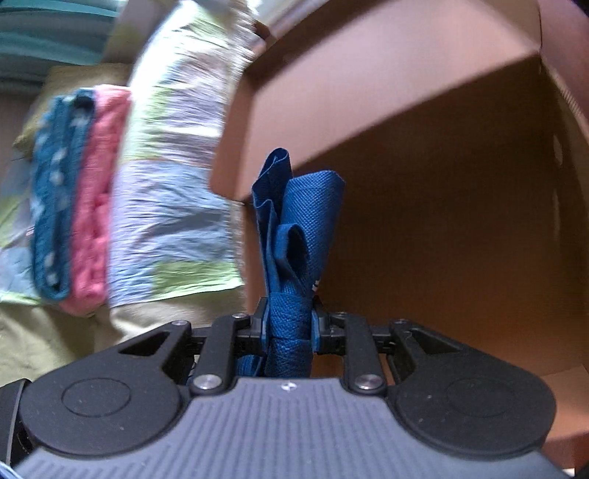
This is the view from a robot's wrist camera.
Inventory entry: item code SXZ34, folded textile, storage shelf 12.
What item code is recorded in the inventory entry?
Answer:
SXZ34
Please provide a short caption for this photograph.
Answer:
Gripper holding blue fabric near a brown box
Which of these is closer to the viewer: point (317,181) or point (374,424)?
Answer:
Point (374,424) is closest.
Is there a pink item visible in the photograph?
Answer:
Yes, there is.
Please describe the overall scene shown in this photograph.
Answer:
A black and grey gripper holds a bunched piece of dark blue fabric in front of an open brown box-like container. To the left lie folded or rolled blue and pink textiles with lighter spots, beside a pale patchwork-patterned fabric.
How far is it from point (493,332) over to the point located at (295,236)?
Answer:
Just about 22.1 centimetres.
